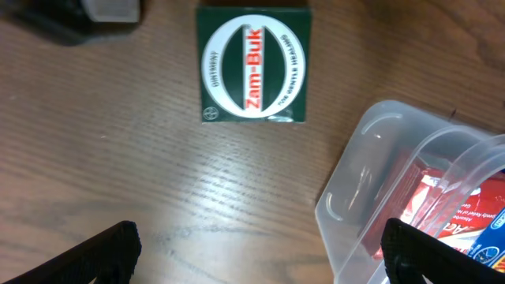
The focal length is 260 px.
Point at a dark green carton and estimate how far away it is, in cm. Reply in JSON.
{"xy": [253, 39], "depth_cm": 13.3}
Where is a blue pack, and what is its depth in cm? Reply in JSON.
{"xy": [486, 252], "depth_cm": 20.6}
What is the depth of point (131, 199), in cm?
20.1
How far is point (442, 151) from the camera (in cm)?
11.9
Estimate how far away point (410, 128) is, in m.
0.187
